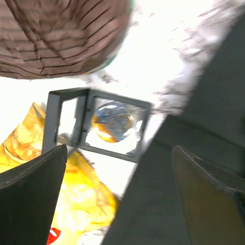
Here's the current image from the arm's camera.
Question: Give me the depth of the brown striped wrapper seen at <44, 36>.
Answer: 9.6 cm

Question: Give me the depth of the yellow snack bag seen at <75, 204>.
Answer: 21.2 cm

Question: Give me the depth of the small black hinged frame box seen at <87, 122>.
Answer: 22.5 cm

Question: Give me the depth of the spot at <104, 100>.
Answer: 21.7 cm

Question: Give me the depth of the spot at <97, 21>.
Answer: 9.8 cm

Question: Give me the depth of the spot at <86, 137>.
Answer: 22.9 cm

